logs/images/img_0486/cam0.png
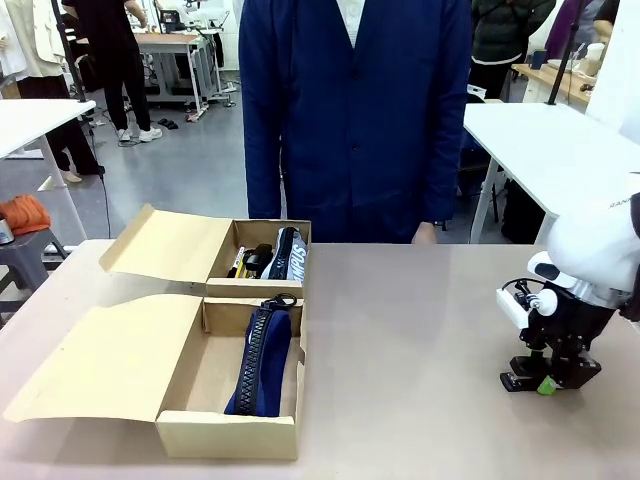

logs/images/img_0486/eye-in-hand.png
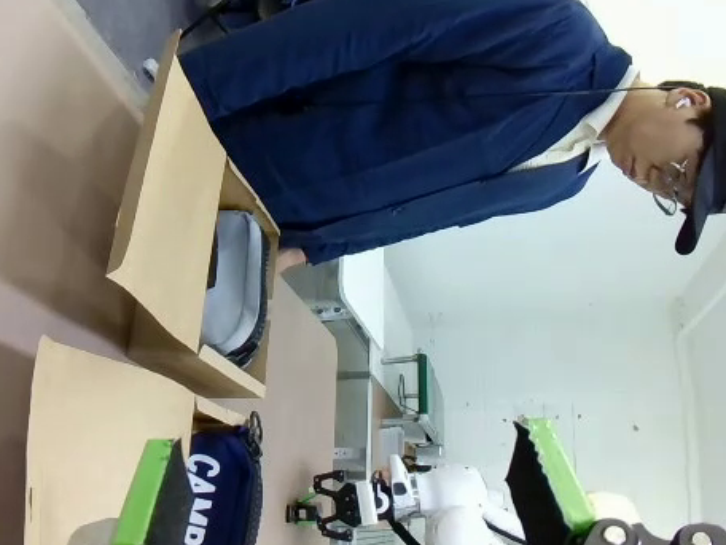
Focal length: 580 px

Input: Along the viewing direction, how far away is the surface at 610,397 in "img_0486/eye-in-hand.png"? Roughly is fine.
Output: Approximately 3.3 m.
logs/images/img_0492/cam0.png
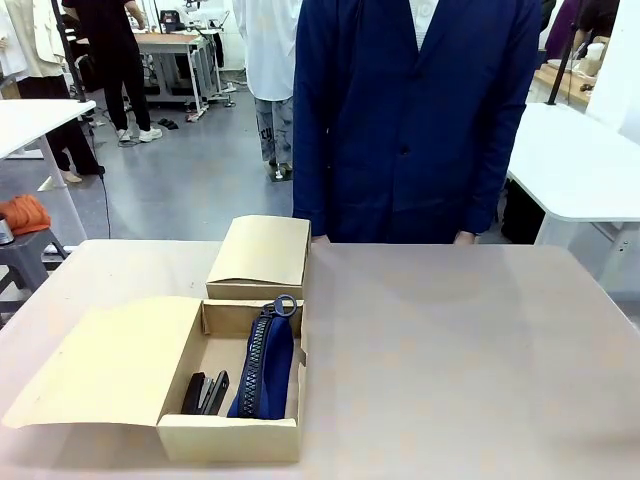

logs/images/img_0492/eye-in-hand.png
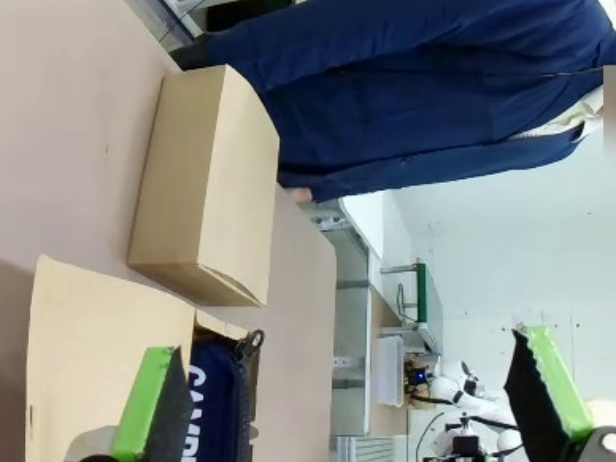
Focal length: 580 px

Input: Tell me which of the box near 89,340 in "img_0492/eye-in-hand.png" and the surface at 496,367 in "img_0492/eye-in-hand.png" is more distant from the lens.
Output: The surface at 496,367 in "img_0492/eye-in-hand.png".
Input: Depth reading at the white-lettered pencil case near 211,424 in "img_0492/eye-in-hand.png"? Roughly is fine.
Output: Approximately 0.6 m.
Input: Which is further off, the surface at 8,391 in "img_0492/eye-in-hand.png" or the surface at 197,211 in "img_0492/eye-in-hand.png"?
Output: The surface at 197,211 in "img_0492/eye-in-hand.png".
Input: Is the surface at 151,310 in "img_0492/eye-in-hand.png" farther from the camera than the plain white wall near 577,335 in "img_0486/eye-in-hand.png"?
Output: No.
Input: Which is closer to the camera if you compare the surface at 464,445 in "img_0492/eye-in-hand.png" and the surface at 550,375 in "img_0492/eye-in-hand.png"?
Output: The surface at 550,375 in "img_0492/eye-in-hand.png".
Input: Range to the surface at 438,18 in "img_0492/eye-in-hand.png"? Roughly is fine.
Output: Approximately 0.8 m.
